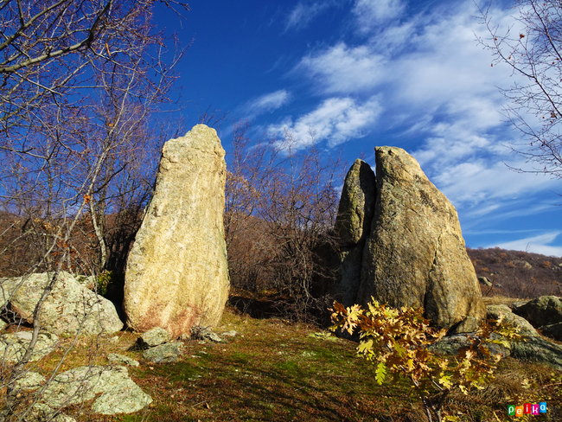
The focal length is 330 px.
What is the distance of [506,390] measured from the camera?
15.8 feet

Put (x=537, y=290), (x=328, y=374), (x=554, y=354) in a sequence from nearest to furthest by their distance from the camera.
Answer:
(x=328, y=374)
(x=554, y=354)
(x=537, y=290)

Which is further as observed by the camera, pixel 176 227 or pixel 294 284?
pixel 294 284

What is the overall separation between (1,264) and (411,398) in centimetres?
1405

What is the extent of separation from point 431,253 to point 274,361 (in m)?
5.08

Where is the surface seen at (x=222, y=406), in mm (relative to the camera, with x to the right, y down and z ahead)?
(-759, 2547, 4320)

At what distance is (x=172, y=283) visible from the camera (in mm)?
7543

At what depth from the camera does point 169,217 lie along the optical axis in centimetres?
780

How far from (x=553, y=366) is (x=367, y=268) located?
4.28 meters

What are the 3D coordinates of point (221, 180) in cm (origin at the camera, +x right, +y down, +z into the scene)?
(-168, -87, 944)

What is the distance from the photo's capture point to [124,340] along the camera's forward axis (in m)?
6.80

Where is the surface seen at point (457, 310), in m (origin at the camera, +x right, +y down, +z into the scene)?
(4.44, 2.51, 8.34)

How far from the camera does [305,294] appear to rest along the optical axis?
10805 mm

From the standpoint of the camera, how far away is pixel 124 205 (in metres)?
11.9

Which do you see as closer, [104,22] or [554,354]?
[104,22]

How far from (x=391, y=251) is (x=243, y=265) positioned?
24.4 ft

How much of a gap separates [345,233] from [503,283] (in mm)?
19908

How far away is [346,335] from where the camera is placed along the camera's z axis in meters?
9.00

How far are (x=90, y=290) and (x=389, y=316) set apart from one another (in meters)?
7.04

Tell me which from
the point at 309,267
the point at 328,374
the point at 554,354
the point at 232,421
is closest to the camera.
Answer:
the point at 232,421

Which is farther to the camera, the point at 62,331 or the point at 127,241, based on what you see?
the point at 127,241

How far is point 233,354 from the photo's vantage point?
6613mm

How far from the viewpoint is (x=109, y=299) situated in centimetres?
808
